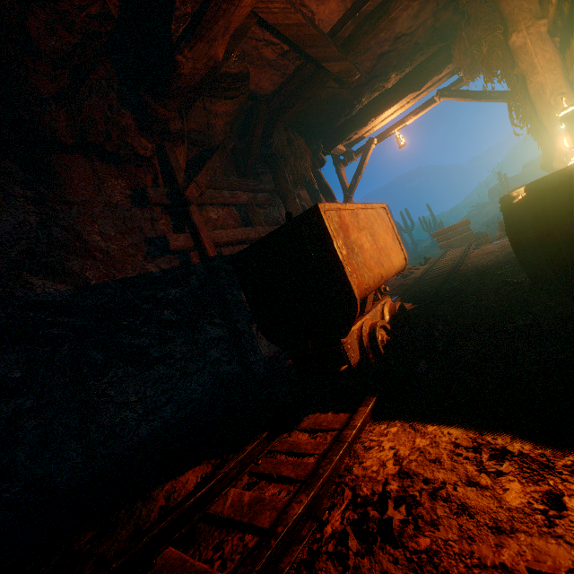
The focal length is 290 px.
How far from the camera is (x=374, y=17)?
421cm

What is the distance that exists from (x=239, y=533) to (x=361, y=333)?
1471 millimetres

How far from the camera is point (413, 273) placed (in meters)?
7.75

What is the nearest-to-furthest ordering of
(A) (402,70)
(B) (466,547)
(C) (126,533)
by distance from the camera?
(B) (466,547) → (C) (126,533) → (A) (402,70)

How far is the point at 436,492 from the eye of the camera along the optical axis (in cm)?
107

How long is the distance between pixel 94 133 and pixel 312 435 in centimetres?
431

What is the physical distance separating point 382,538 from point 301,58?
578cm

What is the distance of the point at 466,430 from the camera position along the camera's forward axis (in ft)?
4.30

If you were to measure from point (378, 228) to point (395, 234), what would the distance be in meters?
0.45

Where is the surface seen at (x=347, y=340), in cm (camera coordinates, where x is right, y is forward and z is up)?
(46, 217, -40)

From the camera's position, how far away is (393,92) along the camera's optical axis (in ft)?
20.9

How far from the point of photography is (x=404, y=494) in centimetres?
110

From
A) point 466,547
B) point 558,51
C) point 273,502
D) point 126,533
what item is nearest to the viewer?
point 466,547

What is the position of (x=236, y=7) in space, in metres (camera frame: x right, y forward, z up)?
(-0.48, 2.69, 2.62)

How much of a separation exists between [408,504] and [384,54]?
6.77 metres

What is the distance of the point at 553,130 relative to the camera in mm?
3607

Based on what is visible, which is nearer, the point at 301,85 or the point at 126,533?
the point at 126,533

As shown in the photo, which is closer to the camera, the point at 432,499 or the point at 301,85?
the point at 432,499

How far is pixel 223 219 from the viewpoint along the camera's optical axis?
522 cm

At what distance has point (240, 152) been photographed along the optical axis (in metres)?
5.56

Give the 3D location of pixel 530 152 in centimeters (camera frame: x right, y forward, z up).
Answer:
(6199, 7306, 3413)

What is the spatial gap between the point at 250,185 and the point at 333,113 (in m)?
2.75
